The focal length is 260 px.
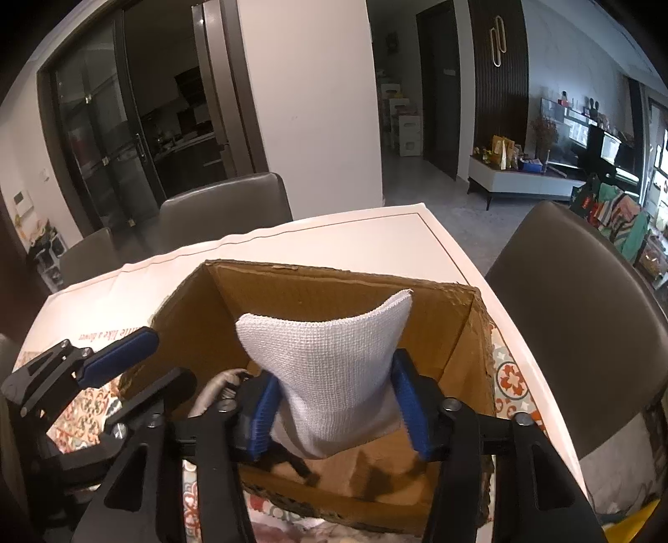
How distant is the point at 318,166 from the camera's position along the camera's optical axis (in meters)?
1.212

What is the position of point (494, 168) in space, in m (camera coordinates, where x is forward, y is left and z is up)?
(1.651, -1.279, 0.972)

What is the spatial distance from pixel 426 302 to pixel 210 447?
0.501 ft

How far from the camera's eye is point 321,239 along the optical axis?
48.3cm

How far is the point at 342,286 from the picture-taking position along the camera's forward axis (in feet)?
0.595

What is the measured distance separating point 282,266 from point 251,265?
1.08 inches

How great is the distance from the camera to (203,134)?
99.13 inches

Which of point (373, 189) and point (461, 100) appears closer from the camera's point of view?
point (373, 189)

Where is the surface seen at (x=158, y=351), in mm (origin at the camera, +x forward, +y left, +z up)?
(163, 141, -50)

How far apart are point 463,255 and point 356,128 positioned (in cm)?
100.9

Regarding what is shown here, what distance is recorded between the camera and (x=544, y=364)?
0.277 metres

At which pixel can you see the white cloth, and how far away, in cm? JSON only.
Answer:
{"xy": [334, 376], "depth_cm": 8.9}

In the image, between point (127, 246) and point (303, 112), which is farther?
point (127, 246)

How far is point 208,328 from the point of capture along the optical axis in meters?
0.225

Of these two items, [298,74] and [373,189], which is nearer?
[298,74]

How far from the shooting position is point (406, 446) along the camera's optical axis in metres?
0.207

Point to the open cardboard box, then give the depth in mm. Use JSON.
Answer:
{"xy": [342, 292], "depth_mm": 186}

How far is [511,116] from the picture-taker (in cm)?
157.5

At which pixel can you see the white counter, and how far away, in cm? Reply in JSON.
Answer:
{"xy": [439, 233], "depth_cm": 45.7}

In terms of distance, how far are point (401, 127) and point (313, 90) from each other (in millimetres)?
2343
